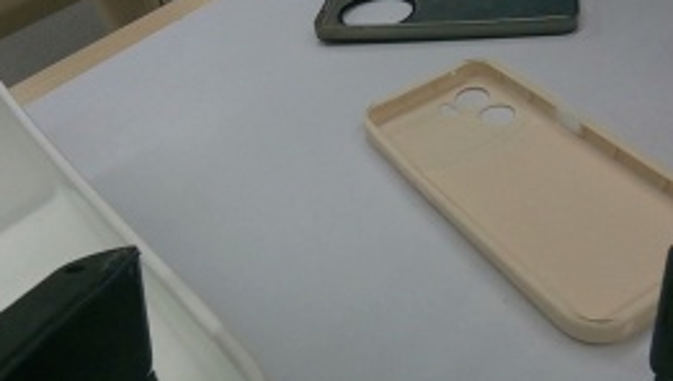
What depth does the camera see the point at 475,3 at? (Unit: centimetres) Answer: 37.6 centimeters or so.
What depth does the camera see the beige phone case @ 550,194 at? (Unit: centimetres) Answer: 24.3 centimeters or so.
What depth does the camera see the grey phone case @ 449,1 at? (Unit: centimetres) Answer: 38.8 centimeters or so.
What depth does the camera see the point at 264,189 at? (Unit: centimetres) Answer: 28.6 centimeters or so.
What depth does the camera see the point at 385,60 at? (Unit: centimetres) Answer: 35.6 centimeters or so.
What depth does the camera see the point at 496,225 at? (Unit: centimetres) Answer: 23.6 centimeters or so.
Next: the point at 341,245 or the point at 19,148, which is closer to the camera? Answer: The point at 341,245 sits closer.
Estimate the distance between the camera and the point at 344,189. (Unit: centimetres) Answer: 27.4 centimeters, roughly.
